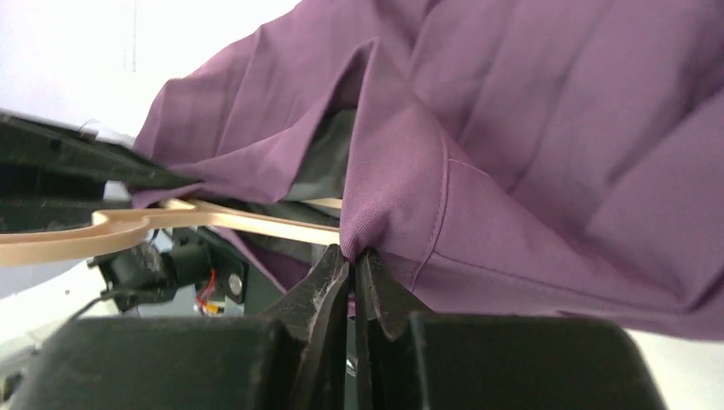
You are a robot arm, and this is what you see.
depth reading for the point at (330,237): 17.8 cm
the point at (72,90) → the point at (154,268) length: 37.6 cm
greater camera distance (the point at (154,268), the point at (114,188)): The point at (154,268)
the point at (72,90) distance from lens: 61.5 cm
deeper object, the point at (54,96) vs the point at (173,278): The point at (54,96)
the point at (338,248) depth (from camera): 13.0 cm
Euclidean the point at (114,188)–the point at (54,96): 51.9 cm
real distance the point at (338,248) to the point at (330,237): 4.9 cm
